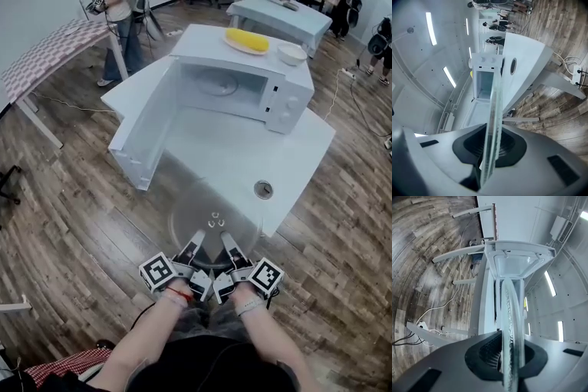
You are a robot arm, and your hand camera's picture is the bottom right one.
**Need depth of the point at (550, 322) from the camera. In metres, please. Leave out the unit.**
2.421

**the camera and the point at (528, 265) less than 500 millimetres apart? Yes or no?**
yes

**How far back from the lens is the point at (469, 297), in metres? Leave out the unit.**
1.624

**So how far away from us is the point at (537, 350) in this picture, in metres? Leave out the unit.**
0.039

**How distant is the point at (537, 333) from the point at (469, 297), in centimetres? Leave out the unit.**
503.2

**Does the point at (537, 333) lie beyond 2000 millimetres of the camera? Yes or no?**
yes

